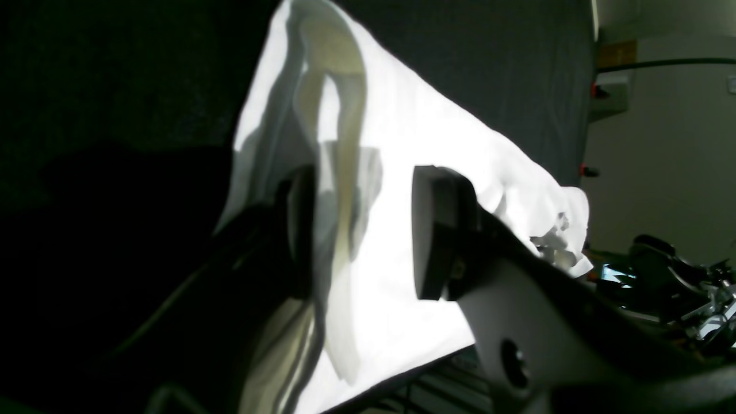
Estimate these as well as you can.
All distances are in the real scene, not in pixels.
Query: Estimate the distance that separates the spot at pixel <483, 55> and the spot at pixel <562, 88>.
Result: 33.2 cm
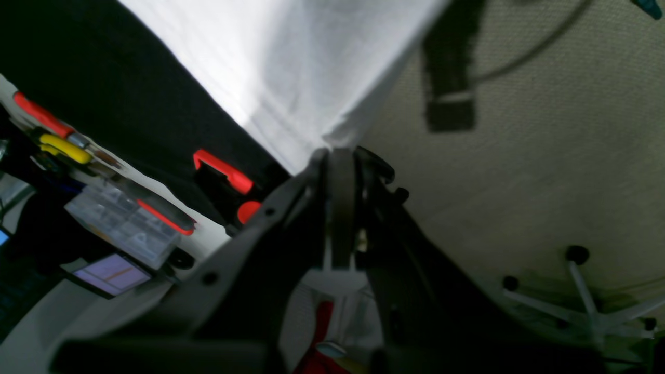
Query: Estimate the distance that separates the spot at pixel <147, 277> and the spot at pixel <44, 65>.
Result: 130.7 cm
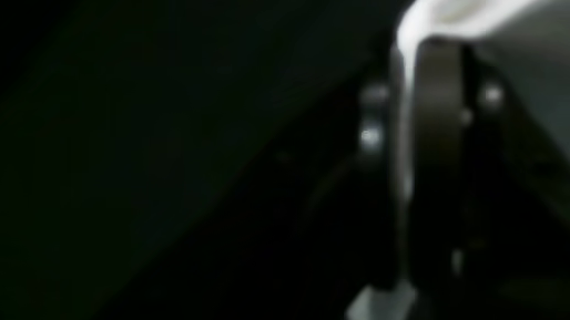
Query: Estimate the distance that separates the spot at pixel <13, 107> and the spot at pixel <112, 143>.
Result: 9.6 cm
